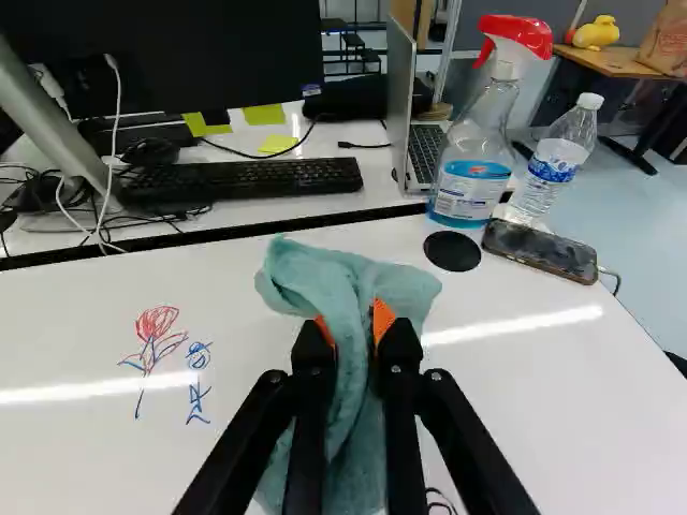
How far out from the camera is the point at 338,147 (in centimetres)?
62.1

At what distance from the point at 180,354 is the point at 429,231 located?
40.7 cm

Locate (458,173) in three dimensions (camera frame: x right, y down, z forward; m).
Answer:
(0.156, -0.138, 0.376)

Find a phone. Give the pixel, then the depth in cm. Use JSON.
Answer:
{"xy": [540, 251], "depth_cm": 39.8}

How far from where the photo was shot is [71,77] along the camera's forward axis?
14.57 inches

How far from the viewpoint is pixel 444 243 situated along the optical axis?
42.3 cm

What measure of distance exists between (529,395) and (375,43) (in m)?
5.477

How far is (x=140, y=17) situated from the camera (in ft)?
1.050

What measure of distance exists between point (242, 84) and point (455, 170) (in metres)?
0.370

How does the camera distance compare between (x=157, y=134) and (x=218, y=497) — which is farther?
(x=157, y=134)

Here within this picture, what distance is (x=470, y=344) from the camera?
0.316 metres

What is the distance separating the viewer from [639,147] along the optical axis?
1990 millimetres

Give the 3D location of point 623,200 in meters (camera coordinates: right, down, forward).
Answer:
(1.861, -0.460, 1.715)

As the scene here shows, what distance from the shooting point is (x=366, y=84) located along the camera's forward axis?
2.347 ft

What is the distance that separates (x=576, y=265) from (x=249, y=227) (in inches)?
20.76

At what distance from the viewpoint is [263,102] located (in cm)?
44.7

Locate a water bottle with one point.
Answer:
(558, 156)

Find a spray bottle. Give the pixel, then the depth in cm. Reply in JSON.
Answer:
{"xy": [472, 161], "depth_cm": 36.0}

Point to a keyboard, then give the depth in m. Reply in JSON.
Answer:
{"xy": [242, 180], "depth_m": 0.484}

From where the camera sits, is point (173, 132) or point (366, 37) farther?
point (366, 37)

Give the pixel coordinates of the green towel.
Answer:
(360,429)

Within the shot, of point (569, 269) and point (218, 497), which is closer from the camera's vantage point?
point (218, 497)

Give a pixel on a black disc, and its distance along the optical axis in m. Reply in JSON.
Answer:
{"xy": [452, 251], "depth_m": 0.413}
